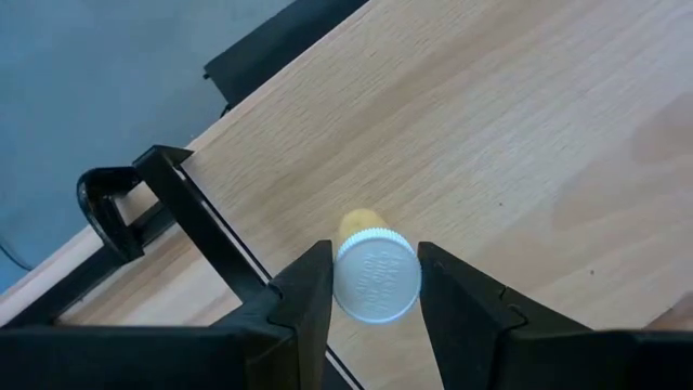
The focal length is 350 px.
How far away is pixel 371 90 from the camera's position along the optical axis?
158 millimetres

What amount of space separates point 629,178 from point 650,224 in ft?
0.081

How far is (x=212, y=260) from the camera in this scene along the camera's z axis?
0.131 meters

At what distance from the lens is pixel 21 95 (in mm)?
757

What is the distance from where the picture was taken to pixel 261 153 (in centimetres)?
15.9

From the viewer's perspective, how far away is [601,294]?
167mm

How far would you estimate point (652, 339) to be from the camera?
3.6cm

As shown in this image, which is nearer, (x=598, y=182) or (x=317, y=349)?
(x=317, y=349)

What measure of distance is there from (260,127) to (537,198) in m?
0.133

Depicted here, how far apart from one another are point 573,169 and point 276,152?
0.452ft

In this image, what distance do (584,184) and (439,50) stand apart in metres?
0.092

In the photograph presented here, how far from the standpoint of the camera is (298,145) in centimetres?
15.9

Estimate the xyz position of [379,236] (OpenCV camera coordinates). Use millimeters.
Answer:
(9, 11, 98)

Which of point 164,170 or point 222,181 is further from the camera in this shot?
point 222,181

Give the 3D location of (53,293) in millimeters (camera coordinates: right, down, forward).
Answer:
(-263, 85, 308)

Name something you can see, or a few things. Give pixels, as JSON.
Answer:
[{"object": "yellow bottle", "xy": [363, 225]}]

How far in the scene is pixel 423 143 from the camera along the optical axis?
164 mm

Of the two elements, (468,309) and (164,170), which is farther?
(164,170)
